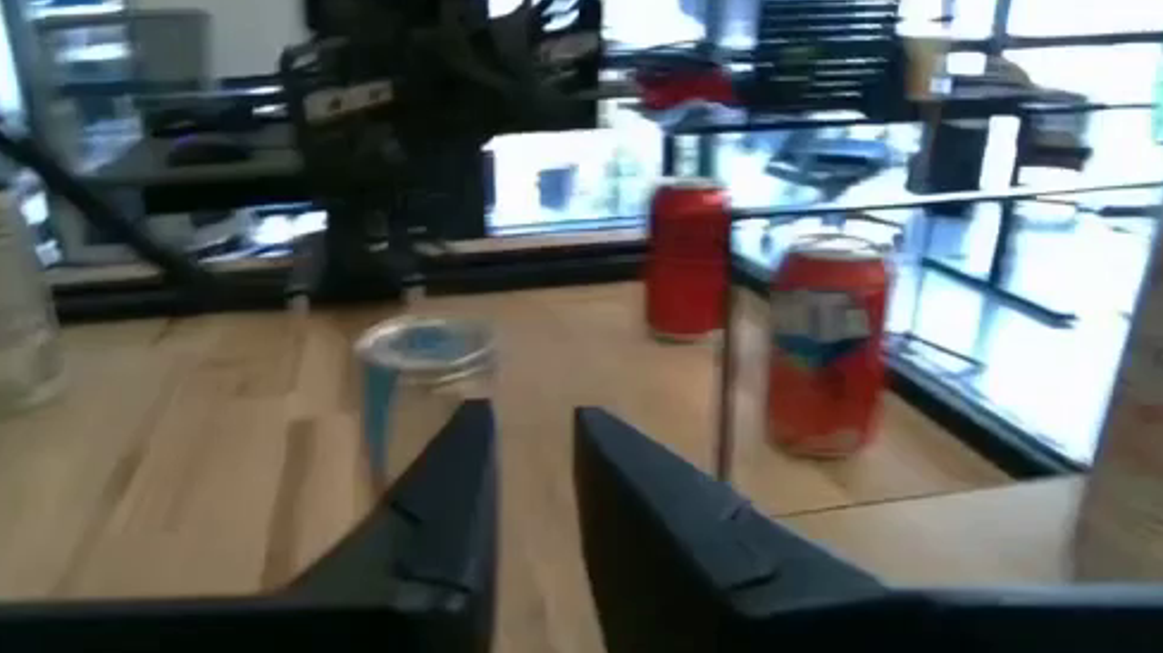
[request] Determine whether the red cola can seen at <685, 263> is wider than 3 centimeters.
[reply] Yes.
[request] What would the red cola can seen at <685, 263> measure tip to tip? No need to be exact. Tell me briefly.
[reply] It comes to about 13 centimeters.
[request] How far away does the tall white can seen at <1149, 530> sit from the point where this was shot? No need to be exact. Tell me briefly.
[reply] Roughly 26 centimeters.
